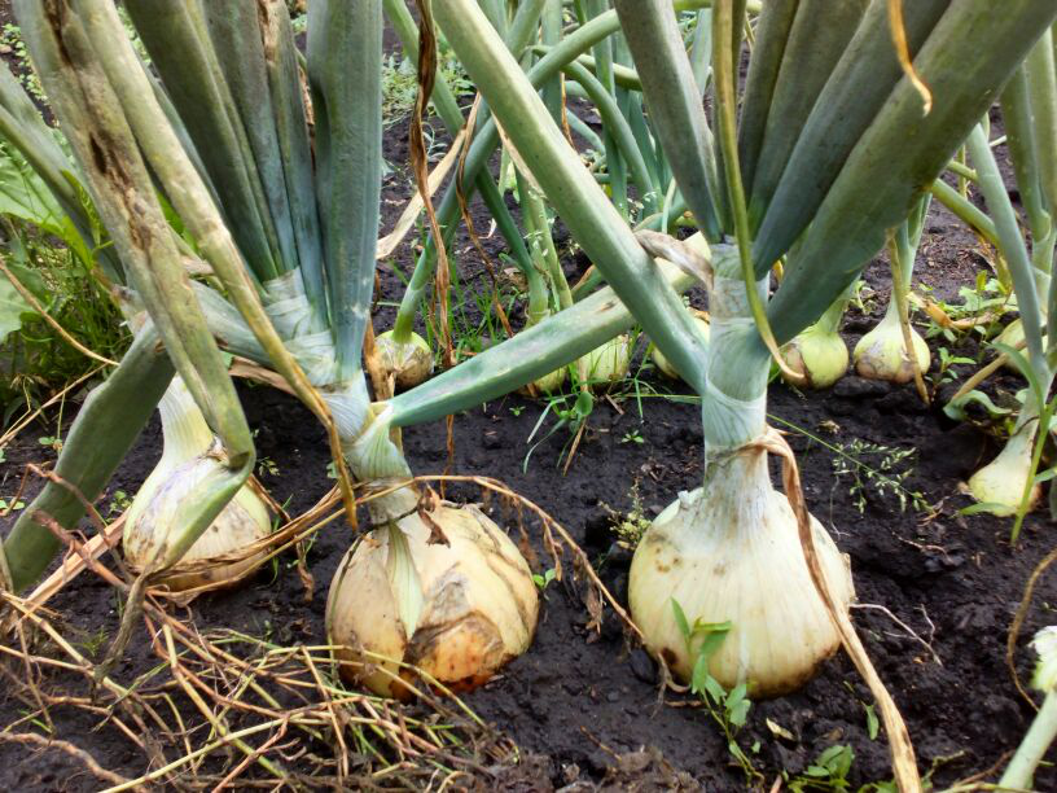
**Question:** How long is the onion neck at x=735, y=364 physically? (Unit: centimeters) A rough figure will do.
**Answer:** Roughly 8cm

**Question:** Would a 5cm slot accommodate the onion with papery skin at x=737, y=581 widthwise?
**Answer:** No

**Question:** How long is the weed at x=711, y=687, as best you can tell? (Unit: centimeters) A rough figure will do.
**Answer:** Roughly 9cm

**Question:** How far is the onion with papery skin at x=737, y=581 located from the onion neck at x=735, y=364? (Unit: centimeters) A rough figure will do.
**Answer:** Roughly 10cm

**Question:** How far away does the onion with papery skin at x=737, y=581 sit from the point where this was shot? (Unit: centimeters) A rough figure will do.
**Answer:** Roughly 57cm

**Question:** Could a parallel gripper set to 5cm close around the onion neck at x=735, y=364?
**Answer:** Yes

